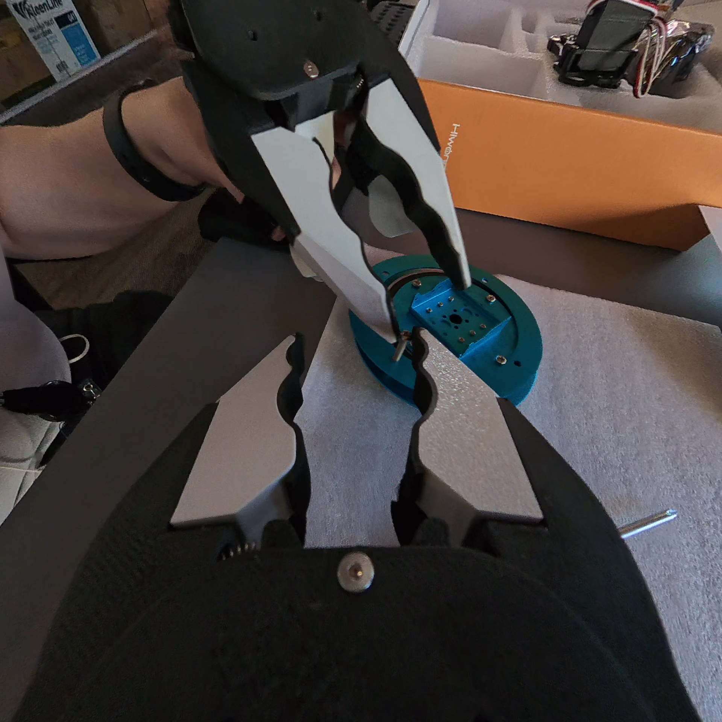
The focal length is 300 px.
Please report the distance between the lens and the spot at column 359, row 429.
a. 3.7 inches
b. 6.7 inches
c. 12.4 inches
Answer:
b.
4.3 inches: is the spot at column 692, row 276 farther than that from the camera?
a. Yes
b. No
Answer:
a.
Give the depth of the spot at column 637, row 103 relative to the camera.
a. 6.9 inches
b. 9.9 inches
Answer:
b.
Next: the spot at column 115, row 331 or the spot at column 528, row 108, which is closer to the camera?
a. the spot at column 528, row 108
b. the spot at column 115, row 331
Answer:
a.
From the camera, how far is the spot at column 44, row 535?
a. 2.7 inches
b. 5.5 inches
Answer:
b.
